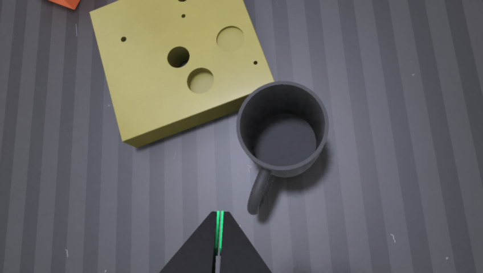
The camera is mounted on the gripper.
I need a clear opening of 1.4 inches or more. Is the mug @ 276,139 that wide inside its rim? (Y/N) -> Y
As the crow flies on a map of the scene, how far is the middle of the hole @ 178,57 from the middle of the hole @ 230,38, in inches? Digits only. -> 2.2
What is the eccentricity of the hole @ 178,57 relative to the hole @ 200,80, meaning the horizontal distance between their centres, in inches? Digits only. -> 1.4
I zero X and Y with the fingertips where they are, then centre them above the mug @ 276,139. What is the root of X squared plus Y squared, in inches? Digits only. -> 2.9
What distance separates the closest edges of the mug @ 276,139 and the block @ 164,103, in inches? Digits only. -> 0.6
